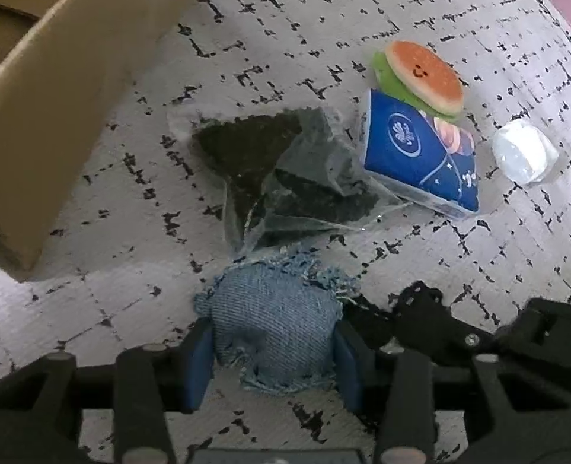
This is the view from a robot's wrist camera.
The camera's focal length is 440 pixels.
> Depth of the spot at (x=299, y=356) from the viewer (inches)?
5.6 inches
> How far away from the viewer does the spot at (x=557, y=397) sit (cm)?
7.4 centimetres
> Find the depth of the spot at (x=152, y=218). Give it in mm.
179 millimetres
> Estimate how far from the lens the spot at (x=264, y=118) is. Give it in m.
0.194 metres
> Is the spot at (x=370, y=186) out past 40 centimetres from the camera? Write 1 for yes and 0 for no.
0
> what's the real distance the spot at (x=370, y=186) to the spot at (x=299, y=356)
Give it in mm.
94 millimetres
